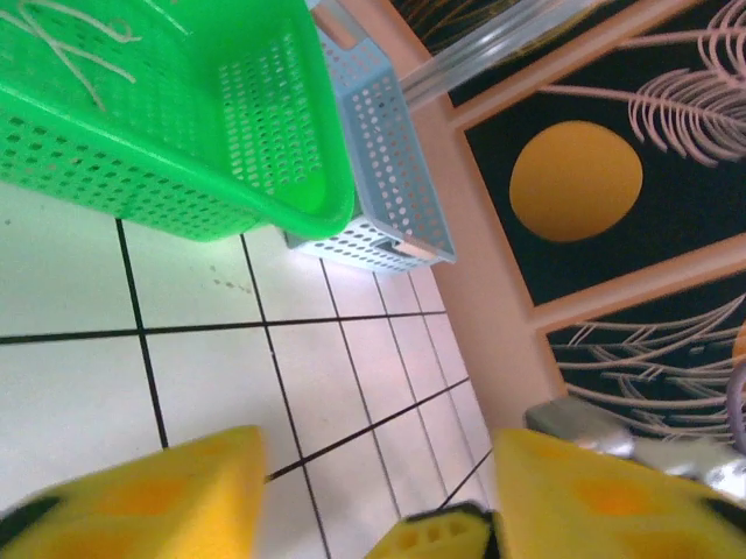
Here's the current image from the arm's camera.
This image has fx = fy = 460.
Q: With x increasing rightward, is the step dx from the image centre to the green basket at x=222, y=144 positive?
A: no
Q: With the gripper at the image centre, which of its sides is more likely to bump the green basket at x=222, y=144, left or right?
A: left
